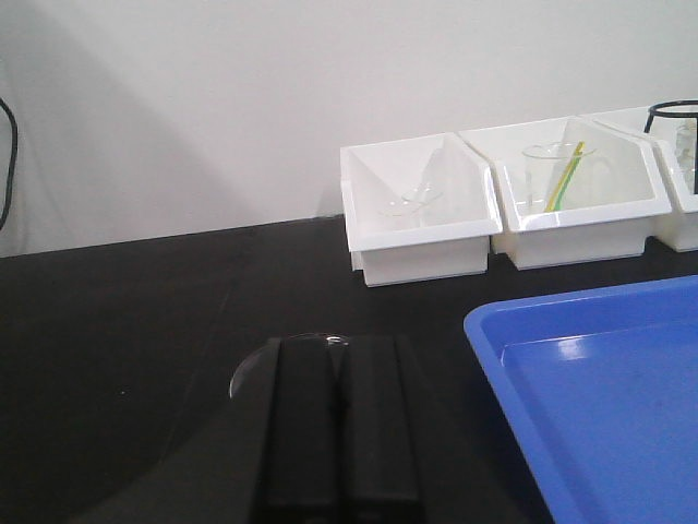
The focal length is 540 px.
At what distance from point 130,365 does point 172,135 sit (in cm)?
38.9

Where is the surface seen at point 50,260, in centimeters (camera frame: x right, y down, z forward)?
(-42.6, 3.2, 79.9)

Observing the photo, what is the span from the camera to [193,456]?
2.92 inches

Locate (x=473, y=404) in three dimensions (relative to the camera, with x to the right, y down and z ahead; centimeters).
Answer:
(9.5, 11.6, 37.6)

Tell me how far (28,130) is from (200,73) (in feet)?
0.87

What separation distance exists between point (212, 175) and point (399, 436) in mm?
750

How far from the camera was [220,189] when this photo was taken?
0.80 meters

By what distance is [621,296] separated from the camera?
426mm

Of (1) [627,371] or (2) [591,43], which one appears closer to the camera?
(1) [627,371]

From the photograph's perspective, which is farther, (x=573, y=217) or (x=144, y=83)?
(x=144, y=83)

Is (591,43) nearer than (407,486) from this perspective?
No

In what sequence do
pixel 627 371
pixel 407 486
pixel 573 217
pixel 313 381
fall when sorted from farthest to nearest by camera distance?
pixel 573 217 → pixel 627 371 → pixel 313 381 → pixel 407 486

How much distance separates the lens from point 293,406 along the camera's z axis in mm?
89

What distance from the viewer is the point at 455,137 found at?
0.69 metres

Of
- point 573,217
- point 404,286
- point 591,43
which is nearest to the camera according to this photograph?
point 573,217

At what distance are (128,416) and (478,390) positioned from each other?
0.883 feet

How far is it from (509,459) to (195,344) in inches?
11.94

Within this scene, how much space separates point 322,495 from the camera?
0.07 meters

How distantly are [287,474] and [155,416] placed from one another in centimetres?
38.3

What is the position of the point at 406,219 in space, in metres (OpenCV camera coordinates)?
(0.090, -0.025, 0.708)

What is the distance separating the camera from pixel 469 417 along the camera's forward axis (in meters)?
0.36

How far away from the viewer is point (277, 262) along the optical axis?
2.191 feet

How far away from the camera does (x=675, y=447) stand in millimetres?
317
